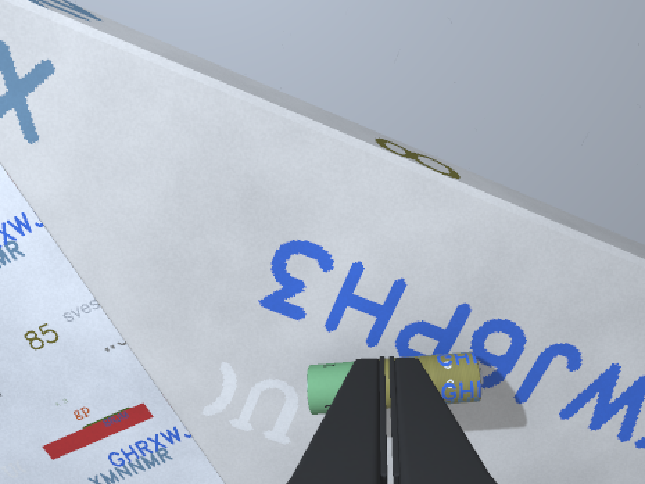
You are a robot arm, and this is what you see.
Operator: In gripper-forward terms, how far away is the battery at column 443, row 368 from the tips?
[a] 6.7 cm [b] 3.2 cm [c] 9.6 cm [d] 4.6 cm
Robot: d
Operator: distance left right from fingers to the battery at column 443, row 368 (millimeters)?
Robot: 17 mm to the right
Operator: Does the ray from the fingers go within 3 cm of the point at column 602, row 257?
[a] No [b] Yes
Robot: a
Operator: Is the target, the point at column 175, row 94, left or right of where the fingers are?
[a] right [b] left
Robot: b
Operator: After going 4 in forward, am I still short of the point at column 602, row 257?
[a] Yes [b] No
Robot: b
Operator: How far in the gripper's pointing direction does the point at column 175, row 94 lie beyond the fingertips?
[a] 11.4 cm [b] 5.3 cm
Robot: b
